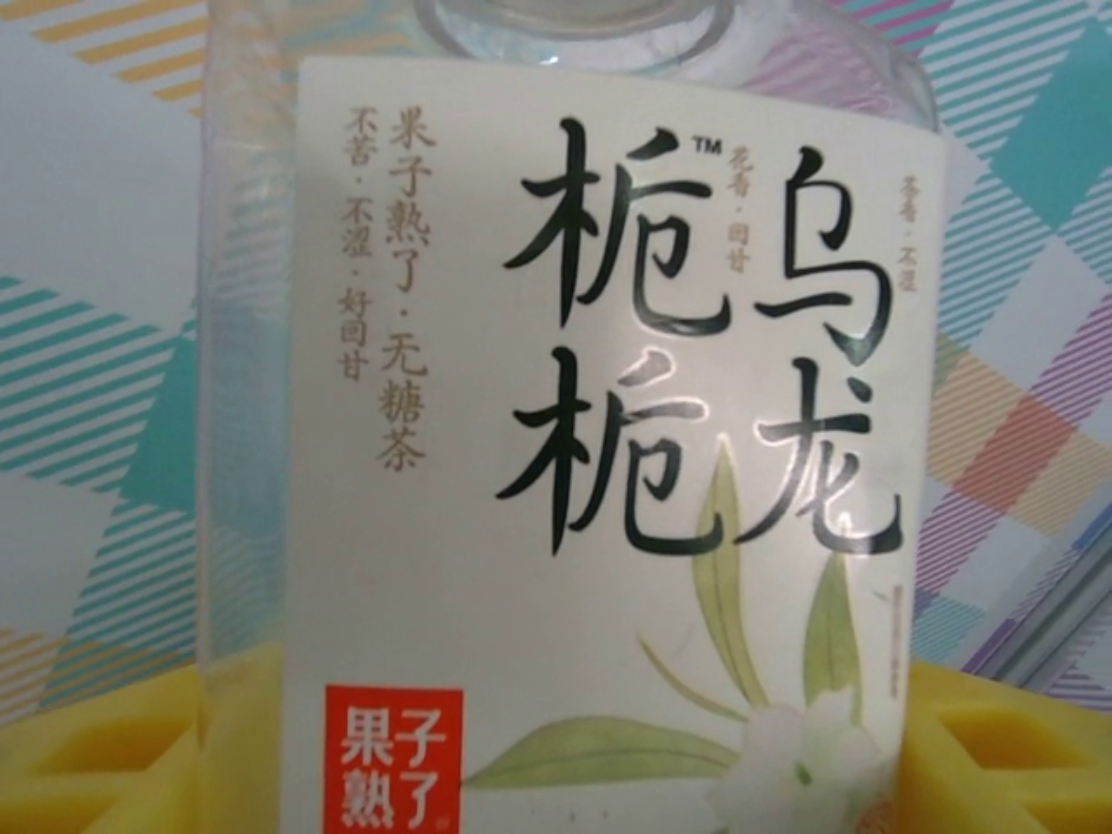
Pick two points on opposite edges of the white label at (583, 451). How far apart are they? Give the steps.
True size ≈ 5.9 cm
Edges: (291, 445), (924, 460)
Size in the image = √((924 - 291)² + (460 - 445)²) = 633 px
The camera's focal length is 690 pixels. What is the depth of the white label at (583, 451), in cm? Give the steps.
Depth = focal length × true size / size in the image = 690 × 5.9 / 633 = 6.4 cm
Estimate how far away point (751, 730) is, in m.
0.061
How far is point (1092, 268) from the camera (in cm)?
46.0
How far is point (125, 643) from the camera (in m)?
0.352
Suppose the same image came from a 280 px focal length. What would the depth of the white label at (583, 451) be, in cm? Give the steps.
Depth = focal length × true size / size in the image = 280 × 5.9 / 633 = 2.6 cm
